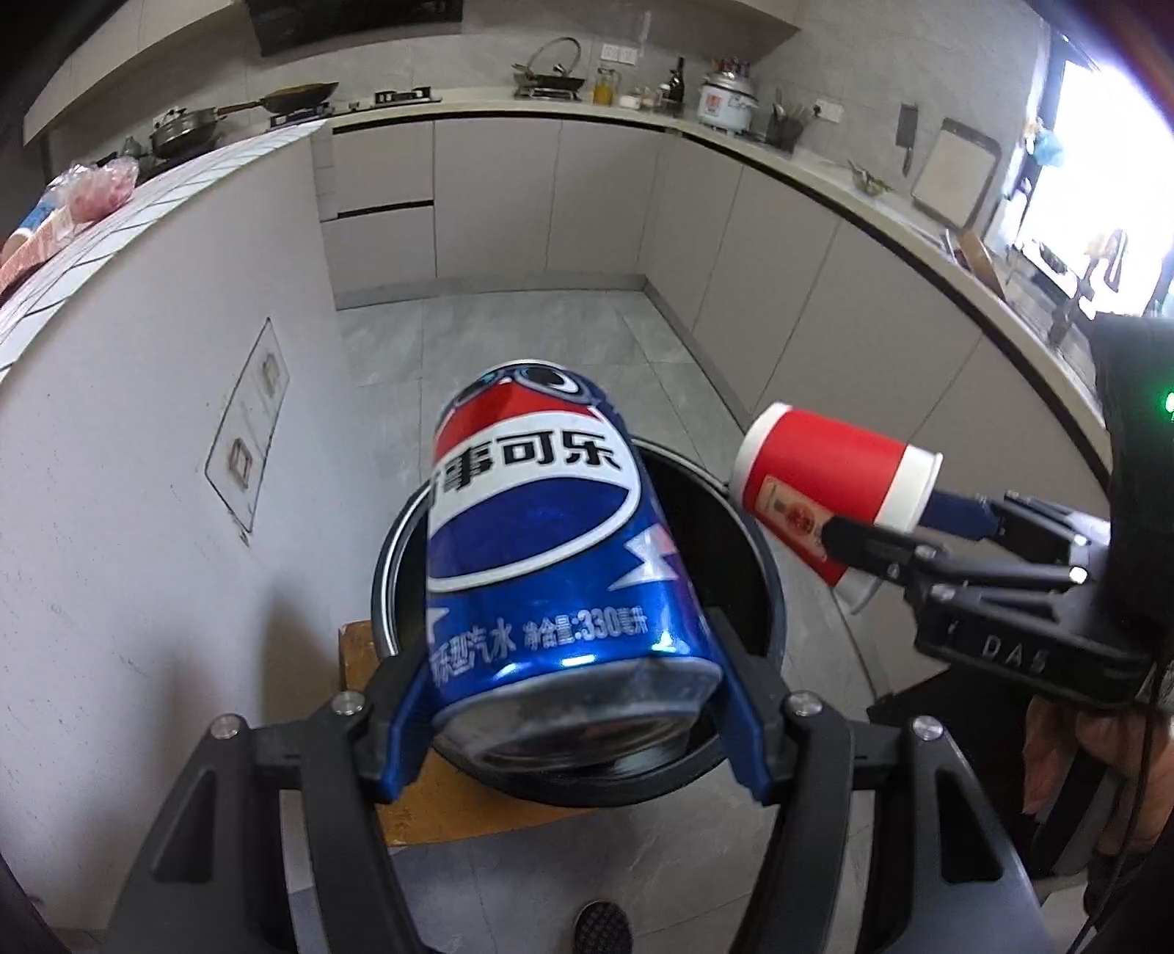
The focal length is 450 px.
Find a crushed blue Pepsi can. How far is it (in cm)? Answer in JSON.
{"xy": [569, 630], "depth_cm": 7.2}
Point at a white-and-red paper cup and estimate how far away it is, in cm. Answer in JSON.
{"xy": [805, 468], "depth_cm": 16.2}
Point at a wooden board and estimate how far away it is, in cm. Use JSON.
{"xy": [442, 806], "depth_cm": 35.0}
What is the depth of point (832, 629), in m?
0.96
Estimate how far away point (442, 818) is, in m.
0.34
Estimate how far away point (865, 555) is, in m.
0.13
